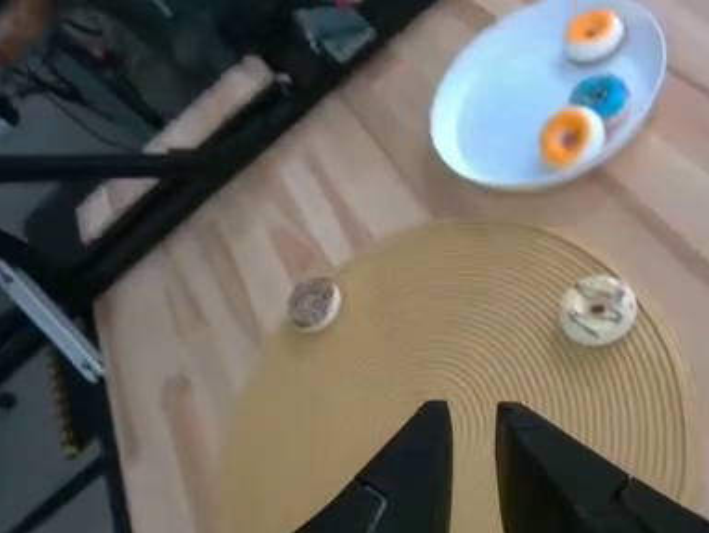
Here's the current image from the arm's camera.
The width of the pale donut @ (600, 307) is 2 inches.
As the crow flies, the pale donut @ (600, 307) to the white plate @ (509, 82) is 10 inches.
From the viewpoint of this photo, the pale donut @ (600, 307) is 15 inches away.
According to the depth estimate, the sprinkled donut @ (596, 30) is 19 inches from the camera.
